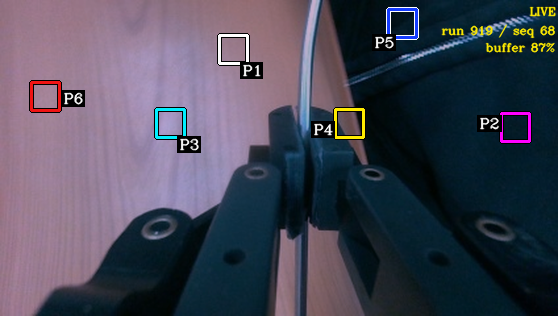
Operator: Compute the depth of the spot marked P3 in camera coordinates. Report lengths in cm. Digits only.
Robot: 19.6
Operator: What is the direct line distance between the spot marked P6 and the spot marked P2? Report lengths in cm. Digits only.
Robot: 30.2
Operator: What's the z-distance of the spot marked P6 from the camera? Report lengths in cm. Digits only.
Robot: 20.3
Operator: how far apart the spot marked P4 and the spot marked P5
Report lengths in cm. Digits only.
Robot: 7.8
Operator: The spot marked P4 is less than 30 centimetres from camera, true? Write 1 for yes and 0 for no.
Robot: 1
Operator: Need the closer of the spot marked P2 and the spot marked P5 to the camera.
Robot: spot marked P2
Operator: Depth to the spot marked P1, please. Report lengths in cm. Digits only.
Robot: 20.7
